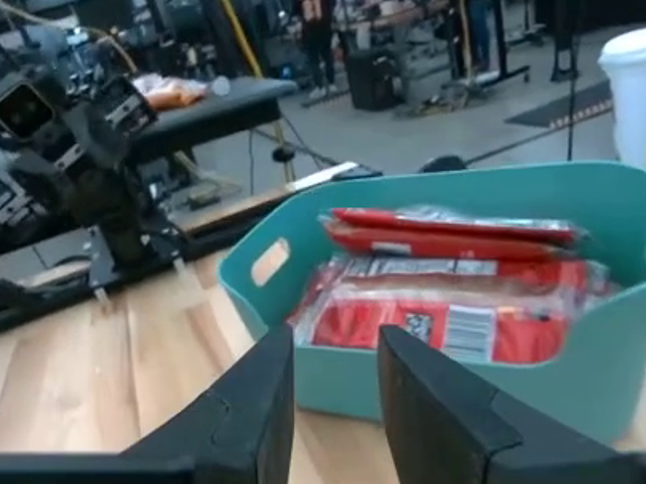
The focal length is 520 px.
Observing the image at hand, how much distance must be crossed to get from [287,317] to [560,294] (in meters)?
0.202

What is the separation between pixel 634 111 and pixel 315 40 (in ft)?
10.406

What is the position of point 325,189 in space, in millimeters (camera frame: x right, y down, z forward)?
(1, -48, 472)

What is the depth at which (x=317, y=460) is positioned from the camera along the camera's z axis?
344 mm

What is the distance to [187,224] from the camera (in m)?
0.772

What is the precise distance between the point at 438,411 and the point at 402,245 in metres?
0.292

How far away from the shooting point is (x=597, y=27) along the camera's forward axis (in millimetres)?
5128

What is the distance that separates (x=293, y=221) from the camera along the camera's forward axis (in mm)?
445

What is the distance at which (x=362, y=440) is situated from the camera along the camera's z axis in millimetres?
353

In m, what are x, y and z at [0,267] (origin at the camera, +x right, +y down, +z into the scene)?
(-0.555, 0.044, 0.854)

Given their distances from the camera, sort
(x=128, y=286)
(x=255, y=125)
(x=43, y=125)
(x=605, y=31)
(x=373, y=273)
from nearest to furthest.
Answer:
(x=373, y=273), (x=43, y=125), (x=128, y=286), (x=255, y=125), (x=605, y=31)

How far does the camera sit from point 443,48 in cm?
481.2

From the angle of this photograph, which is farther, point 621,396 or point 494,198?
point 494,198

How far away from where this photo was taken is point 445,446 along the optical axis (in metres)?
0.072

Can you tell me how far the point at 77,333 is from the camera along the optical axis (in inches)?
22.92

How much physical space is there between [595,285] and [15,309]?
2.112 ft

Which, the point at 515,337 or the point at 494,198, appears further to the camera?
the point at 494,198

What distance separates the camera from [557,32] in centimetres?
472.5

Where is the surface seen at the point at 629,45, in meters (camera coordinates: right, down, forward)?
(1.288, -0.829, 2.266)

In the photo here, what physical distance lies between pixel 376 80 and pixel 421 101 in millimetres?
437

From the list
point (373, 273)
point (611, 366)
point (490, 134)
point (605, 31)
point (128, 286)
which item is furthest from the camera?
point (605, 31)

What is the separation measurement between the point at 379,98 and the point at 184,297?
172.42 inches

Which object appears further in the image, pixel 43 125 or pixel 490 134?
pixel 490 134
